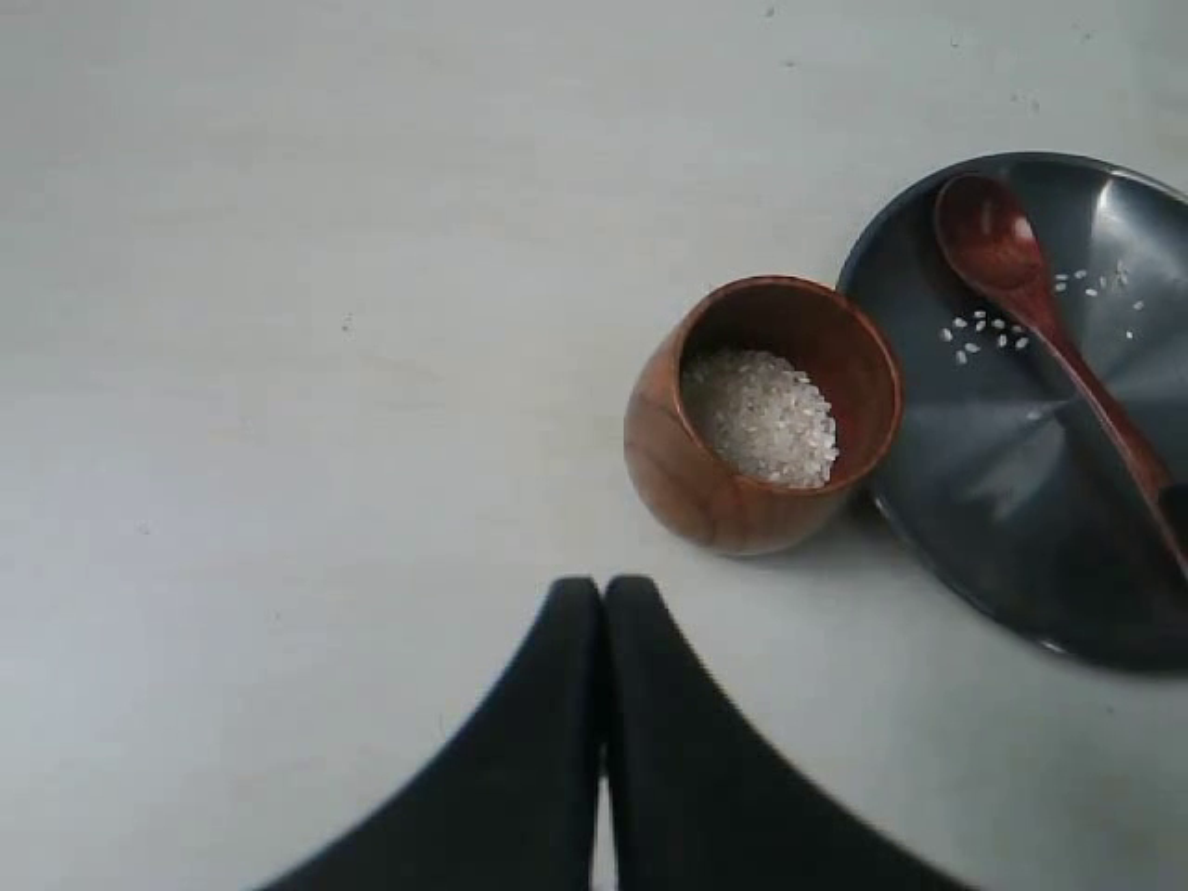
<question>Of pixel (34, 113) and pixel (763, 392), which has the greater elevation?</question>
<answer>pixel (763, 392)</answer>
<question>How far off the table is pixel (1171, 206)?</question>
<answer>about 1.7 cm</answer>
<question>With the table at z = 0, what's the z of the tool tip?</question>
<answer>about 17.7 cm</answer>
